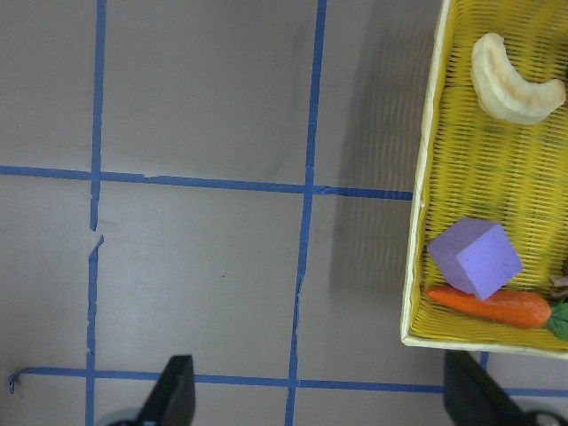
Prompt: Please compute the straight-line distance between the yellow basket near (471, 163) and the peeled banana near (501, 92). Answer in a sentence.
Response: I'd say 85mm.

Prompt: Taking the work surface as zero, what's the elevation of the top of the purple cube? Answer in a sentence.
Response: It reaches 78mm.

